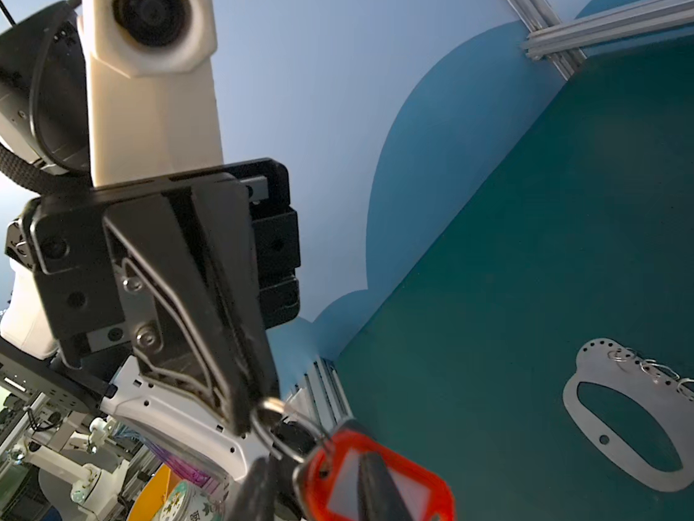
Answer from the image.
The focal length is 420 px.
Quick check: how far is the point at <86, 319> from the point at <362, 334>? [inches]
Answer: Close to 27 inches.
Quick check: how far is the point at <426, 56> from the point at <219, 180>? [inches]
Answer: Close to 29 inches.
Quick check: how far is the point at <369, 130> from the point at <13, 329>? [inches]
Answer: Close to 24 inches.
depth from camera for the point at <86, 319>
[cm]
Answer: Somewhere near 14 centimeters.
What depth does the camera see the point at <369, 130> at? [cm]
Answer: Roughly 77 centimeters from the viewpoint.
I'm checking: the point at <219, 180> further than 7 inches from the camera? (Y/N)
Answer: N
